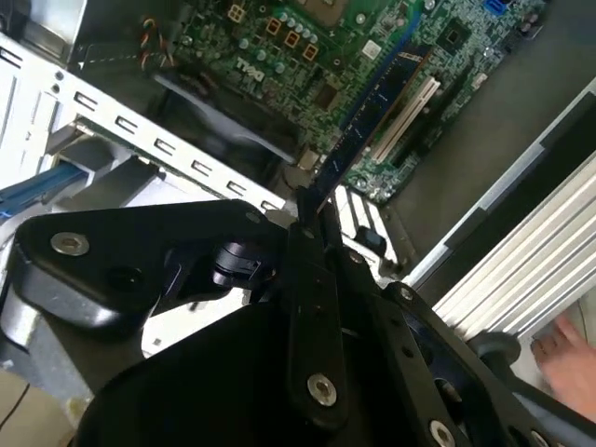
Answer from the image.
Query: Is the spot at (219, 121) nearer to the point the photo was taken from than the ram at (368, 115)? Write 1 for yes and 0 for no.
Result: 0
